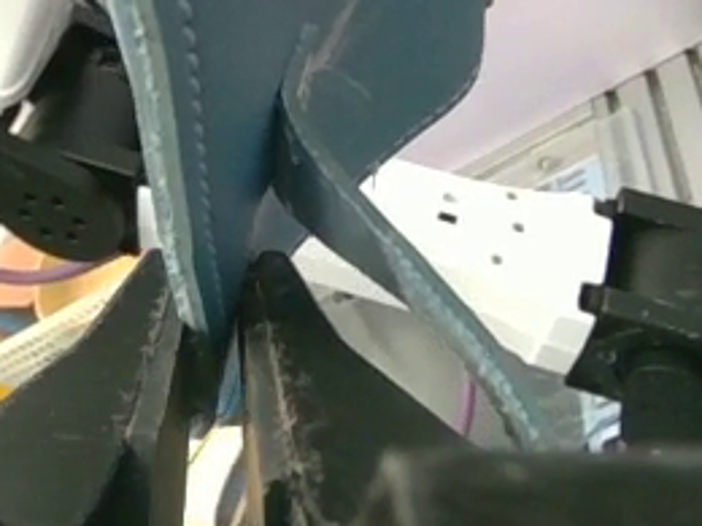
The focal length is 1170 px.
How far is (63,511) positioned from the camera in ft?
0.224

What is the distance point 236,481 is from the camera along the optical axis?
0.782 meters

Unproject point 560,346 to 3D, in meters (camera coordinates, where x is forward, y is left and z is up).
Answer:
(0.490, -0.083, -0.032)

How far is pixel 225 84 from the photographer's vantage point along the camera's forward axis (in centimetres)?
11.4

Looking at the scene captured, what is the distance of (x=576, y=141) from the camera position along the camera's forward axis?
804mm

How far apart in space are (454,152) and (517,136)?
1.84 inches

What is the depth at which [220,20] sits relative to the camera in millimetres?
109

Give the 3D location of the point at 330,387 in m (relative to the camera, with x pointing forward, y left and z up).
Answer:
(0.099, 0.002, -0.010)

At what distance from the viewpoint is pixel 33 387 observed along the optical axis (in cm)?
9.8

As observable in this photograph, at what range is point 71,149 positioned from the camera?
1.534 feet

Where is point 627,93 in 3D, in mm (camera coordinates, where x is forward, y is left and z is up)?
(802, -185, 117)

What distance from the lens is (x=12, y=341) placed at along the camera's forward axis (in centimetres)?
96.4

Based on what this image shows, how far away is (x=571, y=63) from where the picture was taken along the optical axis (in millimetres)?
807
